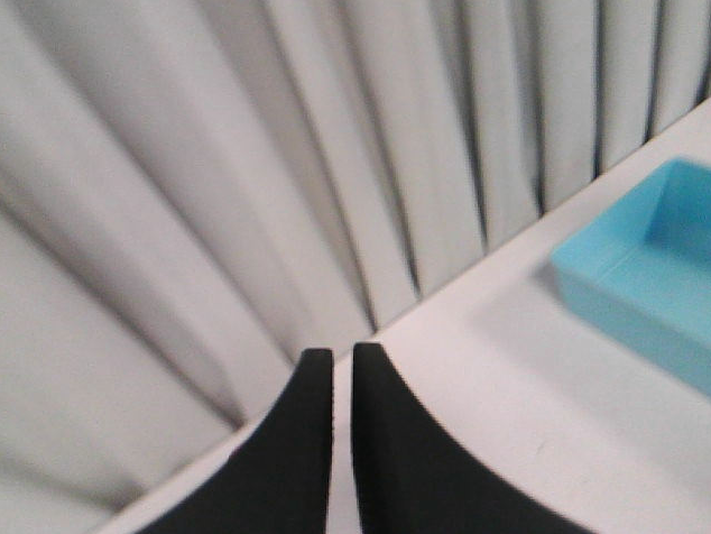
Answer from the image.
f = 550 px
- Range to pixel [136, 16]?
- The depth is 15.5 in.
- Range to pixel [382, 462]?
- The depth is 3.3 in.
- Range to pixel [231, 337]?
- The depth is 23.8 in.
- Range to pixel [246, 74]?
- The depth is 19.9 in.
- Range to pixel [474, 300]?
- The depth is 29.8 in.
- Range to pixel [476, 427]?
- The depth is 24.9 in.
